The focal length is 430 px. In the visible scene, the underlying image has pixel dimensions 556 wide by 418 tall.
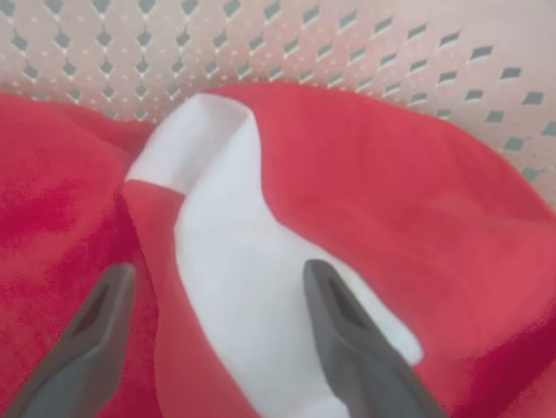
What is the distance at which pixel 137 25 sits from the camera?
153 millimetres

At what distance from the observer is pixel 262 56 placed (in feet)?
0.588

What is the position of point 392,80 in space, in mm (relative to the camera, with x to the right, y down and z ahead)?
(48, -54, 188)

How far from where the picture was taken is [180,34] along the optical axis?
16.2 cm

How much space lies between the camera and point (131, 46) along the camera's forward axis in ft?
0.533

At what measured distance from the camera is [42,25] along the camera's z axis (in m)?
0.142

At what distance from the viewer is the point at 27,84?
165 mm

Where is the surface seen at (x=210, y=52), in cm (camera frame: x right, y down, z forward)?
(-2.7, -6.3, 17.3)

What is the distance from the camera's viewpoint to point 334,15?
0.536 ft

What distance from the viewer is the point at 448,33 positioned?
0.163m

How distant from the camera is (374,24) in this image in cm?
16.8
